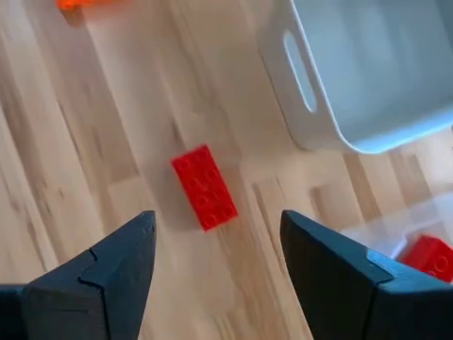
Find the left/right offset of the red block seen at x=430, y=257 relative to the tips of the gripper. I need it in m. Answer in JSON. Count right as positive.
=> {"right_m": 0.193}
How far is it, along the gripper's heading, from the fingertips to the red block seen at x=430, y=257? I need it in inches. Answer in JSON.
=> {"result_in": 4.7}
